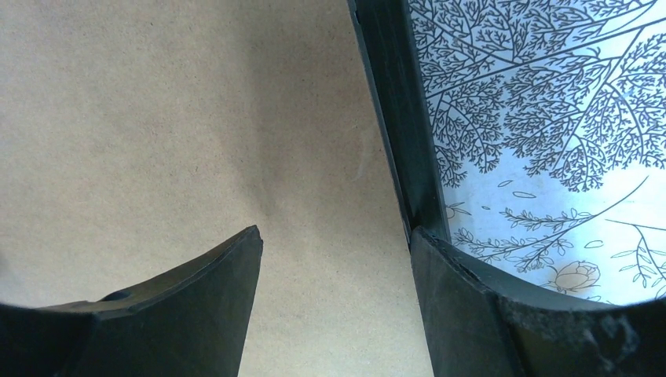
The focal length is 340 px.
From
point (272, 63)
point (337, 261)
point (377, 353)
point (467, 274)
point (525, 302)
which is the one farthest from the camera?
point (377, 353)

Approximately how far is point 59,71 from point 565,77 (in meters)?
0.229

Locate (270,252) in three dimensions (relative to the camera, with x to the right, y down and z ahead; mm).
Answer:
(-37, 34, 193)

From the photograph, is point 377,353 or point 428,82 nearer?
point 428,82

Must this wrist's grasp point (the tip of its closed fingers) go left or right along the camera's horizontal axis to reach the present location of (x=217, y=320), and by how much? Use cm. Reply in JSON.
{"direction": "left", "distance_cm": 3.3}

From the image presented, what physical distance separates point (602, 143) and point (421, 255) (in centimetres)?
7.9

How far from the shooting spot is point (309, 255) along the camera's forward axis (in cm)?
18.6

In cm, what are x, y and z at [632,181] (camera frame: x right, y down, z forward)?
(11.4, -0.4, 12.9)

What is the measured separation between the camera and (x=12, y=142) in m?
0.211

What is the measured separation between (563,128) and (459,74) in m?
0.044

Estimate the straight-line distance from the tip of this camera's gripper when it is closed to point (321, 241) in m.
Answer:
0.031

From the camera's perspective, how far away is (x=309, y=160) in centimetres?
15.7

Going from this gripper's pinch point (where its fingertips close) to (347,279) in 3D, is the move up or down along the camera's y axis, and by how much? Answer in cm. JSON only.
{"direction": "down", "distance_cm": 2.9}

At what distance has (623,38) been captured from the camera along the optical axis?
10.7cm

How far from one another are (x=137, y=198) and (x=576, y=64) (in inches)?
8.78

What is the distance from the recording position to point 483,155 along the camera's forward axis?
0.459ft

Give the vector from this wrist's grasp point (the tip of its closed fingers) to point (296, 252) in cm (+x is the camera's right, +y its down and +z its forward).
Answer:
(-2.1, 1.5, 3.8)

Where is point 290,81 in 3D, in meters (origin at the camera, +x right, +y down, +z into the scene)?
(-0.019, -0.046, 0.140)

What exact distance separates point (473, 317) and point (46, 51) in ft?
0.729

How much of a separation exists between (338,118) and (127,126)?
0.115m

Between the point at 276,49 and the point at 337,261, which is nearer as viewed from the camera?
the point at 276,49

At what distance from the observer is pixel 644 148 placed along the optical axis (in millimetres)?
122

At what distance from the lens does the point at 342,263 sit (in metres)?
0.182

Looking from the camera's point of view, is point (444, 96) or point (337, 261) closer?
point (444, 96)

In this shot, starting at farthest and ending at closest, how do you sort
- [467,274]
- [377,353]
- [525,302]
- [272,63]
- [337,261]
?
1. [377,353]
2. [337,261]
3. [272,63]
4. [467,274]
5. [525,302]

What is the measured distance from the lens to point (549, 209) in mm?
144

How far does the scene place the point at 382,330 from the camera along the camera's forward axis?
201 mm
